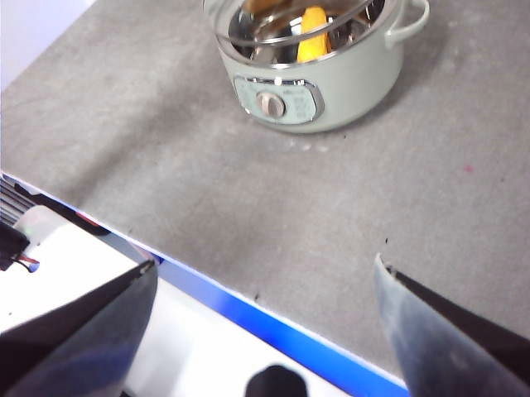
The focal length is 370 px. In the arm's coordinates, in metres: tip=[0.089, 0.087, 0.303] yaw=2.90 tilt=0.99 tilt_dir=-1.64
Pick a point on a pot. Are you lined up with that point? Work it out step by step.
Pot: at (332, 91)
Spot straight below the gripper: (343, 395)
Offset right in the image ~ 0.025 m (measured parallel to the ground, though from here the point appears left of the landing spot)
Offset up in the image ~ 0.309 m
Image right, in the arm's axes = (cos(yaw), sin(yaw)) = (cos(2.90), sin(2.90)) = (-0.971, 0.239)
Image up, in the arm's axes = (-sin(yaw), cos(yaw)) = (-0.239, -0.971)
Move = offset right * image right + offset up * image up = 0.025 * (-0.971, 0.239) + 0.309 * (-0.239, -0.971) = (-0.098, -0.294) m
New position = tip + move = (0.089, 0.087) + (-0.098, -0.294) = (-0.009, -0.207) m
Length of the move = sqrt((-0.098)**2 + (-0.294)**2) = 0.310 m
Lined up (within 0.02 m)? 0.310 >= 0.02, so no
